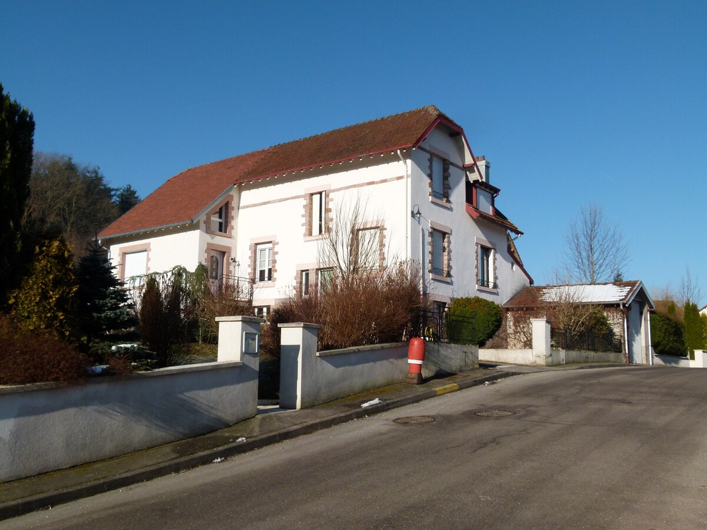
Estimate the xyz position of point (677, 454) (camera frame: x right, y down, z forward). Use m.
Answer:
(3.94, 2.31, 7.84)

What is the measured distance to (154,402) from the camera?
870 cm

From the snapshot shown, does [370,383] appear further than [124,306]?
Yes

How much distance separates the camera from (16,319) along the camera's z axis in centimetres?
819

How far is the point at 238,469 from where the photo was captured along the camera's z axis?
7.95m

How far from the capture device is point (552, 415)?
10.8 meters

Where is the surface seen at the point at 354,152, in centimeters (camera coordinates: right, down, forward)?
(5, -408, 2344)

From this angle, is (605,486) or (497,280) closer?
(605,486)

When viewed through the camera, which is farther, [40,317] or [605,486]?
[40,317]

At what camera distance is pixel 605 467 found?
7.32 metres

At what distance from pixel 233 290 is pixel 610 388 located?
10.6 metres

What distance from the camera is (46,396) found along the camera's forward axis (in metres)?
7.36

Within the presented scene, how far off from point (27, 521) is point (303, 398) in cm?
558

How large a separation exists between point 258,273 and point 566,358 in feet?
40.2

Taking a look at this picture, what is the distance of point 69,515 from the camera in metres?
6.39

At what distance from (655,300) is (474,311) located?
51.8m

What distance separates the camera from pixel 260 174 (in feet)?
85.7

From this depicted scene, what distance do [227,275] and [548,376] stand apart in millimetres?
12727

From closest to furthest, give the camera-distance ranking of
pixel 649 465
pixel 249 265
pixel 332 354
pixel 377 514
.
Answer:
pixel 377 514 → pixel 649 465 → pixel 332 354 → pixel 249 265

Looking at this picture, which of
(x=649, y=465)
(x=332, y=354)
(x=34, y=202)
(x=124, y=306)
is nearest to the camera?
(x=649, y=465)

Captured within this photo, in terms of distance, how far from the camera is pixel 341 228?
68.0ft

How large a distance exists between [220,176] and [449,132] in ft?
34.1

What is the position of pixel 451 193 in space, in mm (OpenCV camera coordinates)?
(3791, -2766, 24906)
